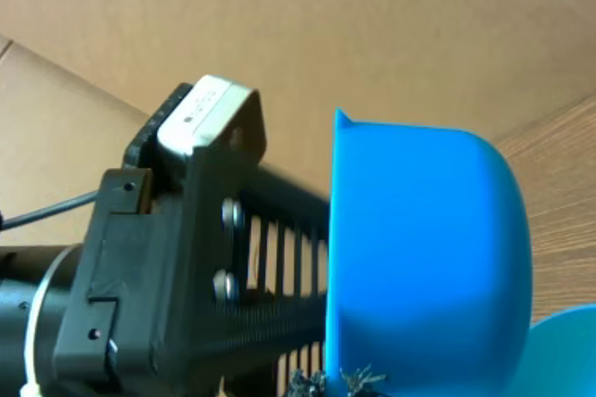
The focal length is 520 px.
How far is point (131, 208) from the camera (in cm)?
14.7
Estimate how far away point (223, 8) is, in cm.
55.3
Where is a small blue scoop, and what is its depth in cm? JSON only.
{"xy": [431, 250], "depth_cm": 10.0}
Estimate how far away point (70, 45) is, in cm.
74.0
